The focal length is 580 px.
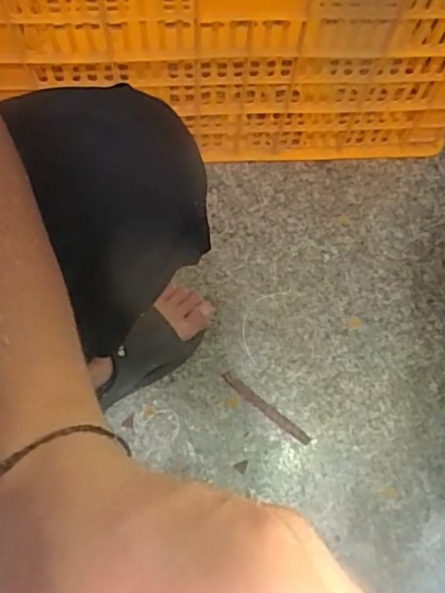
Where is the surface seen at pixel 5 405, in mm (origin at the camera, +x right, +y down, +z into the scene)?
(-70, 34, 191)

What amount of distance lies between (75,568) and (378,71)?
68.2cm

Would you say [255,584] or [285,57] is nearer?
[255,584]

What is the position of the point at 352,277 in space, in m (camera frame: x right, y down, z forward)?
(0.190, -0.032, 0.840)

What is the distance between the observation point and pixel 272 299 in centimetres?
82.5

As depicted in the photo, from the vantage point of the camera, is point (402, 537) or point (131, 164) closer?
point (131, 164)

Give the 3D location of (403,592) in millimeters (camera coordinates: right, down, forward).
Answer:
(211, 339, 717)

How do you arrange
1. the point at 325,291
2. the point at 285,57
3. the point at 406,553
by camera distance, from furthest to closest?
the point at 325,291 > the point at 406,553 > the point at 285,57

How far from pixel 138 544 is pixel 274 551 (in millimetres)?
34

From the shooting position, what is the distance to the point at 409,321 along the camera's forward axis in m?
0.825

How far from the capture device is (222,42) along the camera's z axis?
641 millimetres

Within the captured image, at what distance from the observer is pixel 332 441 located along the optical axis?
2.538 feet

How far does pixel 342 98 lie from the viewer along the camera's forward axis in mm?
747

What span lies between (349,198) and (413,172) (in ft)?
0.371

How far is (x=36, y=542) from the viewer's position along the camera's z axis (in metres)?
0.163

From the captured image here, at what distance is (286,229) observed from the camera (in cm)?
85.4

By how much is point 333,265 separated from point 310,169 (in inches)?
6.32

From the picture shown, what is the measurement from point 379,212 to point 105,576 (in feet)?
2.600

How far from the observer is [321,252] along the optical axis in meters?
0.848

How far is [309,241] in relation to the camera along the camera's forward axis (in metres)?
0.850

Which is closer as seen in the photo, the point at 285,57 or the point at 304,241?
the point at 285,57

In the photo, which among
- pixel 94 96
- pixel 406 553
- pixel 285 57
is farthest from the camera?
pixel 406 553

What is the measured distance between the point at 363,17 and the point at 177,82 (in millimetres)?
230
